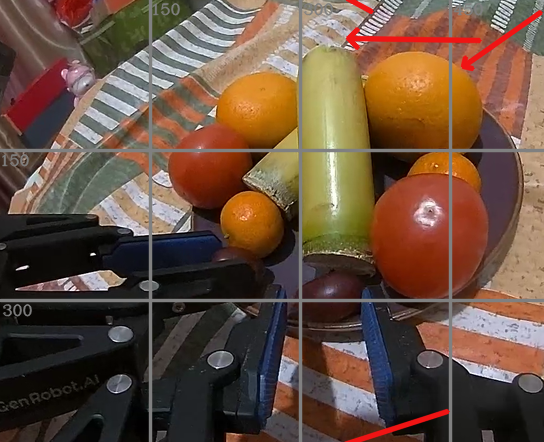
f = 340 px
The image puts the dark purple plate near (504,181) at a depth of one hundred thirty-seven millimetres.
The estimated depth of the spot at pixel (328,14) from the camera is three hundred sixty-three millimetres.
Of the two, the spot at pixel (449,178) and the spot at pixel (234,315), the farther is the spot at pixel (234,315).
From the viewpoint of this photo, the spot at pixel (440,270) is ninety-nine millimetres away.
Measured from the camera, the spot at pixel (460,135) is one hundred forty millimetres away.
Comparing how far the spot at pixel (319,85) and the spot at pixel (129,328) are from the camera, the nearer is the spot at pixel (129,328).
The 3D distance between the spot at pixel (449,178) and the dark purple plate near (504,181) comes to sixty-three millimetres.
